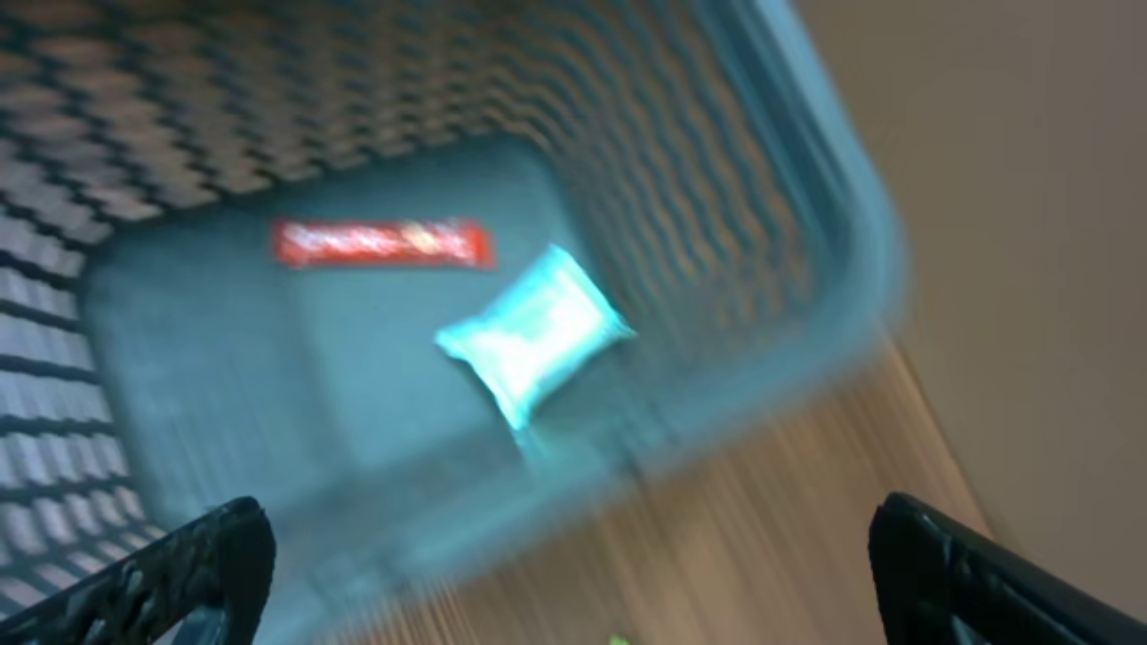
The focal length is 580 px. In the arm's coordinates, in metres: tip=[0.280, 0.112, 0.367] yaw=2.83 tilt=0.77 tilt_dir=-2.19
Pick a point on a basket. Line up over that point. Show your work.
Basket: pixel (622, 128)
Where the gripper would land: (474, 505)
Gap right in the image ≈ 0.106 m
Gap up in the image ≈ 0.252 m
Image right, in the arm's axes = (cos(yaw), sin(yaw)) = (cos(2.83), sin(2.83)) = (-0.952, 0.307)
Image up, in the arm's axes = (-sin(yaw), cos(yaw)) = (-0.307, -0.952)
Move = gap right × image right + gap up × image up = 0.106 × (-0.952, 0.307) + 0.252 × (-0.307, -0.952) = (-0.178, -0.207) m
Goal = tip + move = (0.280, 0.112) + (-0.178, -0.207) = (0.102, -0.095) m
Distance to move = √((-0.178)² + (-0.207)²) = 0.273 m
Lined up before the move (within 0.02 m)? 0.273 ≥ 0.02, so no
